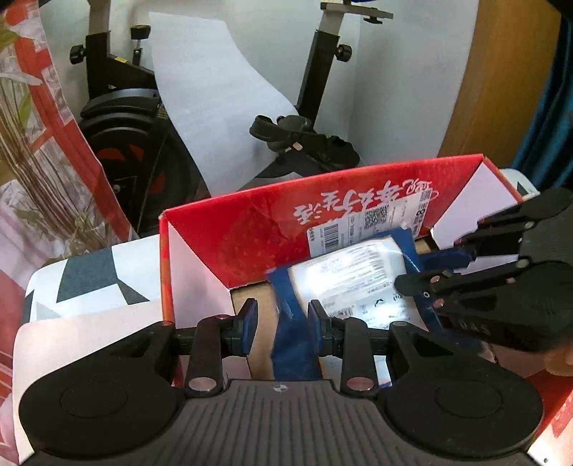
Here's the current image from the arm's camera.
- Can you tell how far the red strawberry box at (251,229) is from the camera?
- 198 mm
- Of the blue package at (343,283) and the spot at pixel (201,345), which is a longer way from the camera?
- The blue package at (343,283)
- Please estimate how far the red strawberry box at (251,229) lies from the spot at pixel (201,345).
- 126 mm
